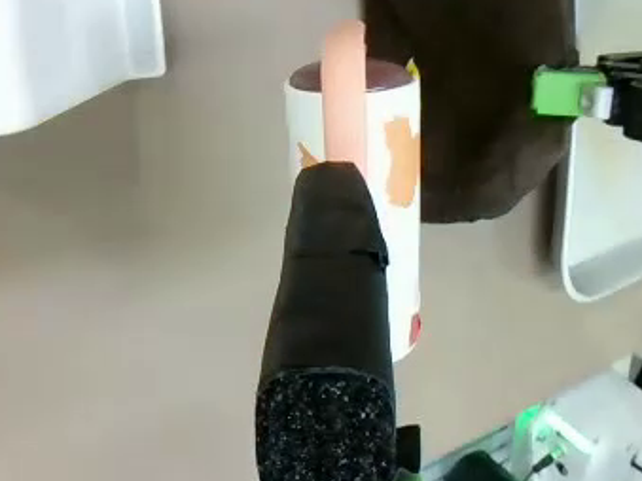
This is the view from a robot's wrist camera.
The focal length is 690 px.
What is the range offset of point (576, 347) behind point (4, 383)? Give it in centimetres. -> 26.5 cm
Looking at this photo, is point (239, 404) farther from the camera than point (368, 99)? -> yes
distance from camera to point (343, 480)? Give it in centimetres. -> 9.4 cm
